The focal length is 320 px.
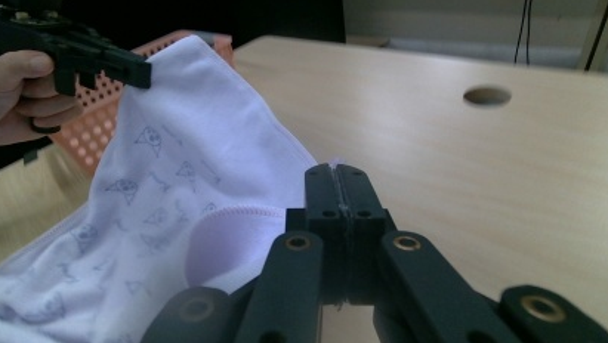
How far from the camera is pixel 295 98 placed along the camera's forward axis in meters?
0.476

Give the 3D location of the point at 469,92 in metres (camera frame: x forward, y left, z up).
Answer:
(0.385, -0.199, 0.095)

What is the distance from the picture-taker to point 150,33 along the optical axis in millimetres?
941

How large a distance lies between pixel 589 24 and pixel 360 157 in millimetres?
1293

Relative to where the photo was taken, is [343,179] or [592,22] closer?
[343,179]

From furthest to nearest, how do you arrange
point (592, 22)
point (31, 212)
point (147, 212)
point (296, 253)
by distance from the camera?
point (592, 22) > point (31, 212) > point (147, 212) > point (296, 253)

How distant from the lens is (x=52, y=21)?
280mm

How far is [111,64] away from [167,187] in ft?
0.374

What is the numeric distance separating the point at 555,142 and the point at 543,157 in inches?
0.98

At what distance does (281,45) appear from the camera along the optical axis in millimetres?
684

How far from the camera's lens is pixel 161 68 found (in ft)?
0.903

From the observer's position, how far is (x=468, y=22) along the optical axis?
135.5 cm

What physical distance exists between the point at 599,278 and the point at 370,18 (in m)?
1.712

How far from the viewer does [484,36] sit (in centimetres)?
134.5

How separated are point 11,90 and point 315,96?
33.0 cm

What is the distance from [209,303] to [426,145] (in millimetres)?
310

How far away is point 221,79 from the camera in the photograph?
25.8cm

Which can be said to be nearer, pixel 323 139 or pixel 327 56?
pixel 323 139

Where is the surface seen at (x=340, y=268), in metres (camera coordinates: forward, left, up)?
(0.081, -0.009, -0.025)

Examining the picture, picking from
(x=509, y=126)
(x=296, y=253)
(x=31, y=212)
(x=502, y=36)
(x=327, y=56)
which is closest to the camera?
(x=296, y=253)

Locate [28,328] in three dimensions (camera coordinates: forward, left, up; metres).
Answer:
(0.239, 0.207, -0.118)

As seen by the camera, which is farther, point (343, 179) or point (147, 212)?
point (147, 212)

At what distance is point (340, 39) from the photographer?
56.06 inches
